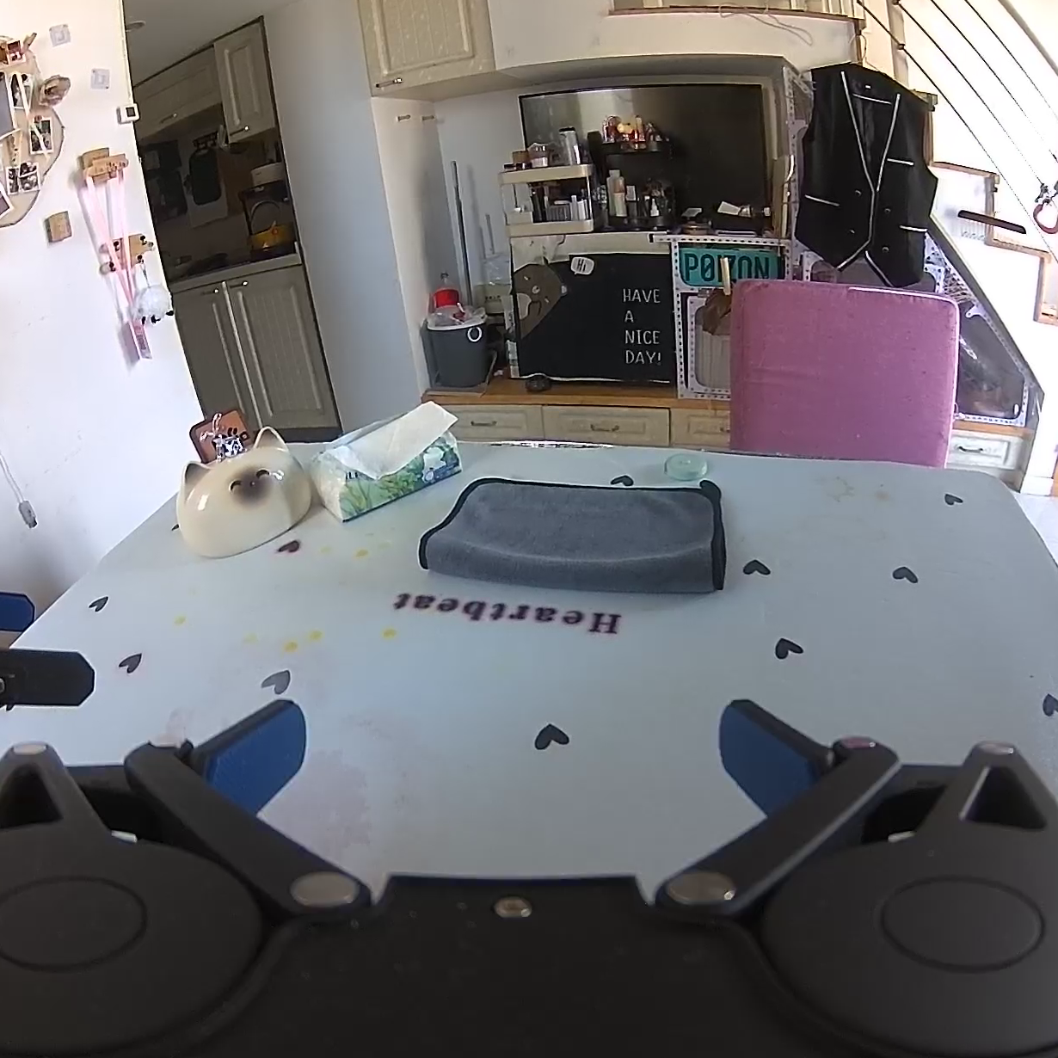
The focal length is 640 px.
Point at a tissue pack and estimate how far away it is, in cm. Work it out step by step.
Location: (377, 464)
Edge pixels: (317, 490), (449, 433)
Apparent size = √((449 − 317)² + (490 − 433)²) = 144 px
Real size ≈ 17.9 cm
Depth = focal length × real size / apparent size = 640 × 17.9 / 144 = 79.6 cm
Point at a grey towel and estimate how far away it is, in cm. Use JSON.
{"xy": [539, 534], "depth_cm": 67.8}
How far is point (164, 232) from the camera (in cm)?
287.6
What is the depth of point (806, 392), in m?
1.799
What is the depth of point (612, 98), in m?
2.000
